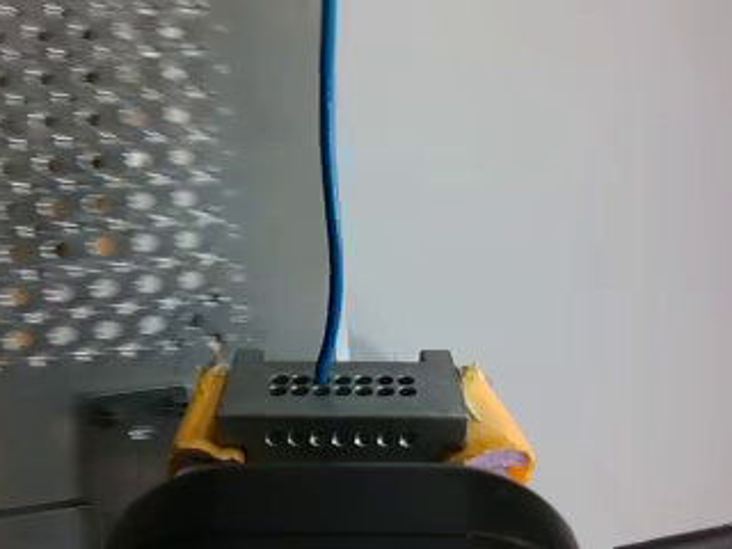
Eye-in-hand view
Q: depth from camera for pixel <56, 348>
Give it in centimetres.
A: approximately 31.4 centimetres
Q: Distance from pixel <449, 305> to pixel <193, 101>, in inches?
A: approximately 6.8 inches
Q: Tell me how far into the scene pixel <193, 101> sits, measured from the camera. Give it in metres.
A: approximately 0.330 metres
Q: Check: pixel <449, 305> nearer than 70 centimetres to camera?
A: yes
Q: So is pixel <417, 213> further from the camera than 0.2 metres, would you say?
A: yes
